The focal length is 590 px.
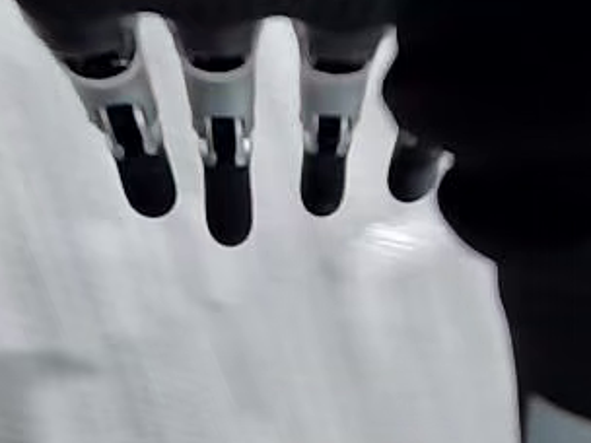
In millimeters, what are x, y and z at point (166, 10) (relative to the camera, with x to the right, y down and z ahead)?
(-17, -27, 83)

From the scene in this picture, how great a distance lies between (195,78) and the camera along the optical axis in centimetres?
13.3

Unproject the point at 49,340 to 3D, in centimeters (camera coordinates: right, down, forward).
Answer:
(-20.3, 9.8, 47.4)

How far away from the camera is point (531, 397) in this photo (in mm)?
65

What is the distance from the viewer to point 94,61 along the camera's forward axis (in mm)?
126

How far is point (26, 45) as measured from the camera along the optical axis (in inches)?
21.11

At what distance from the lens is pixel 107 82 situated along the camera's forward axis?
0.446 ft

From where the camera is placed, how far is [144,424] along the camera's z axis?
50.3cm

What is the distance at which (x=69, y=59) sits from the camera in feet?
0.41

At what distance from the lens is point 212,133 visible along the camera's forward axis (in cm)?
15.3

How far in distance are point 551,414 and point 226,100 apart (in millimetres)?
102

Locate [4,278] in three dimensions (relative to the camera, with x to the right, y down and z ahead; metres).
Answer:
(-0.231, 0.046, 0.466)

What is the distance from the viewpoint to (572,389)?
6.0cm

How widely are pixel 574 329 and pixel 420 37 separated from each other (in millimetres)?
32

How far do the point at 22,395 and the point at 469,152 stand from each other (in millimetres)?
474
